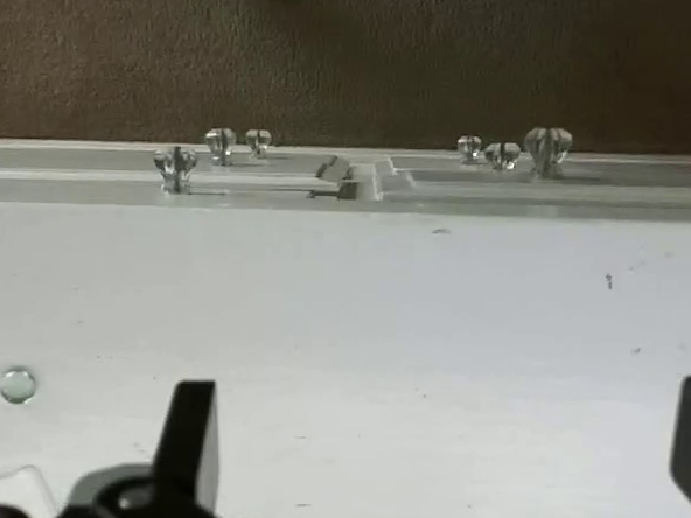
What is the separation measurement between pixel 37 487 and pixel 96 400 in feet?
0.201

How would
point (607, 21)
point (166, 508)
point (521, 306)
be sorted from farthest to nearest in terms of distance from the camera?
point (607, 21) > point (521, 306) > point (166, 508)

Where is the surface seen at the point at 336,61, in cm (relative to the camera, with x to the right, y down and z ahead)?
(-1.3, -26.3, 115.5)

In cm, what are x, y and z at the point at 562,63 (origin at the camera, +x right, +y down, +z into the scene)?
(27.8, -25.2, 114.2)

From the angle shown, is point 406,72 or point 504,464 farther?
point 406,72

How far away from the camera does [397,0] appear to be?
3.723ft

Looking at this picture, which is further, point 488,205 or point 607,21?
point 607,21

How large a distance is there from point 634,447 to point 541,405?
0.050m

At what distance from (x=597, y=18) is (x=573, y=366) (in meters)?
0.815

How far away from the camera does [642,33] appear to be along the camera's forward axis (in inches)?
44.48

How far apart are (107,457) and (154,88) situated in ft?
2.679

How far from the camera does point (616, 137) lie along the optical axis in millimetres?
1161

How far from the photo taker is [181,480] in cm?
12.2

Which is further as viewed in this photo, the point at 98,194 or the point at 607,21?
the point at 607,21

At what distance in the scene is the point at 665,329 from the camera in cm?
41.9

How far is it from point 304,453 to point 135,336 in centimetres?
10.6

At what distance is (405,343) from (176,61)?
84.1cm

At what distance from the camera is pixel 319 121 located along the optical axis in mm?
1173

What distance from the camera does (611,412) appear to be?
16.86 inches

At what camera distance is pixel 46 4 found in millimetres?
1152

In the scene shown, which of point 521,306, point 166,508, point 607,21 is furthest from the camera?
point 607,21

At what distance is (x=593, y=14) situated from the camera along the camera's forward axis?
112.7cm

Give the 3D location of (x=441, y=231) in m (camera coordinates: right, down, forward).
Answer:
(0.046, -0.013, 0.416)
